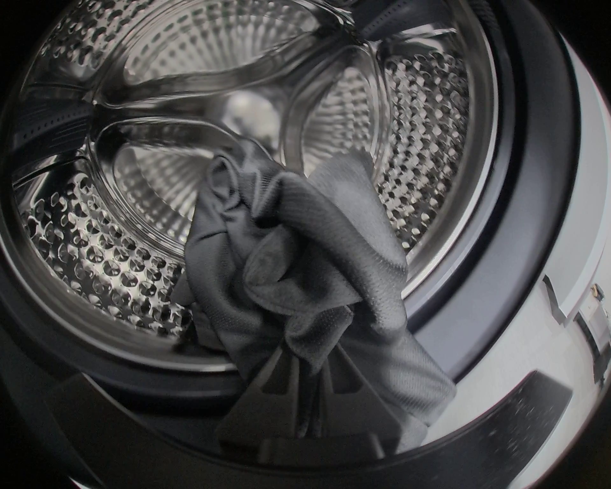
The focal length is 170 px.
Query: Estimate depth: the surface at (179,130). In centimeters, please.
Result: 14.7 centimeters
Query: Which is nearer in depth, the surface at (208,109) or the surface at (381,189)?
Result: the surface at (208,109)
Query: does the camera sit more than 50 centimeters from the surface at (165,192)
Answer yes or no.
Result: no
